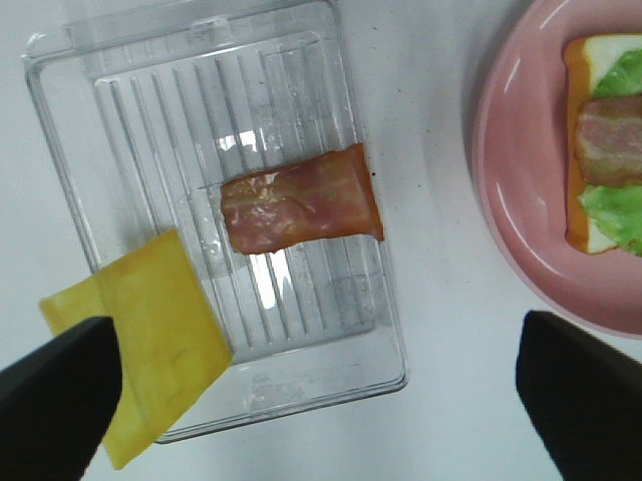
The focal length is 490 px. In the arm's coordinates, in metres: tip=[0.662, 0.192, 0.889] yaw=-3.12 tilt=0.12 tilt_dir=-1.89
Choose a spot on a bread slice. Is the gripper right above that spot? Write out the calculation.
Bread slice: at (589, 55)
Spot straight below the gripper: (302, 210)
Offset right in the picture: about 0.135 m
Offset up in the picture: about 0.081 m
Picture right, in the arm's axes = (cos(yaw), sin(yaw)) = (cos(-3.12), sin(-3.12)) = (-1.000, -0.022)
Picture up, in the arm's axes = (-sin(yaw), cos(yaw)) = (0.022, -1.000)
Move = offset right * picture right + offset up * picture up = 0.135 * (-1.000, -0.022) + 0.081 * (0.022, -1.000) = (-0.133, -0.084) m
Goal = tip + move = (0.662, 0.192) + (-0.133, -0.084) = (0.529, 0.108) m
Length of the move = sqrt((-0.133)^2 + (-0.084)^2) = 0.157 m
Lined up (within 0.02 m)? 0.157 >= 0.02, so no
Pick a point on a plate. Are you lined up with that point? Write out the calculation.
Plate: at (520, 122)
Spot straight below the gripper: (302, 210)
Offset right in the picture: about 0.115 m
Offset up in the picture: about 0.048 m
Picture right, in the arm's axes = (cos(yaw), sin(yaw)) = (cos(-3.12), sin(-3.12)) = (-1.000, -0.022)
Picture up, in the arm's axes = (-sin(yaw), cos(yaw)) = (0.022, -1.000)
Move = offset right * picture right + offset up * picture up = 0.115 * (-1.000, -0.022) + 0.048 * (0.022, -1.000) = (-0.114, -0.051) m
Goal = tip + move = (0.662, 0.192) + (-0.114, -0.051) = (0.548, 0.141) m
Length of the move = sqrt((-0.114)^2 + (-0.051)^2) = 0.125 m
Lined up (within 0.02 m)? 0.125 >= 0.02, so no
